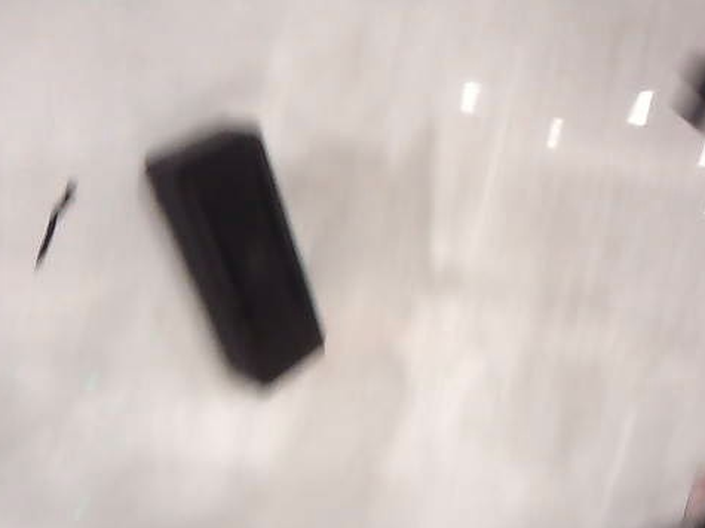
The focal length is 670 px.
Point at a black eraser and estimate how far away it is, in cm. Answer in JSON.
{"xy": [232, 249], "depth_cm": 31.7}
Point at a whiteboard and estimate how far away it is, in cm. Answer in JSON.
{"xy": [489, 370], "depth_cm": 52.7}
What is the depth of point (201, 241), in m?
0.309
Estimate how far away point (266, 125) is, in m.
0.338
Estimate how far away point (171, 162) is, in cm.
29.4
